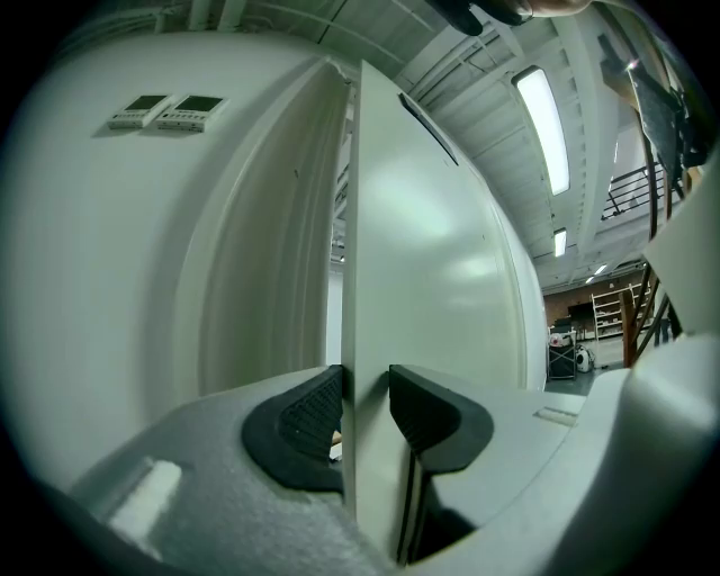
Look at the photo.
Compare the spot at pixel (430, 199) with the spot at pixel (297, 281): which one is closer to the camera?
the spot at pixel (297, 281)
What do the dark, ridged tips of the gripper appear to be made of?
Black rubber or soft plastic
The spot at pixel (360, 383) and the spot at pixel (394, 257): how much farther off is the second one? Round it.
about 3 centimetres
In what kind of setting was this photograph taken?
An indoor space with exposed ceiling beams
What distance is the door @ (428, 249) from the camera at? Round it.
about 16 centimetres
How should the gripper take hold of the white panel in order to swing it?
It should grip the panel firmly by its free edge and move it slowly along its arc.
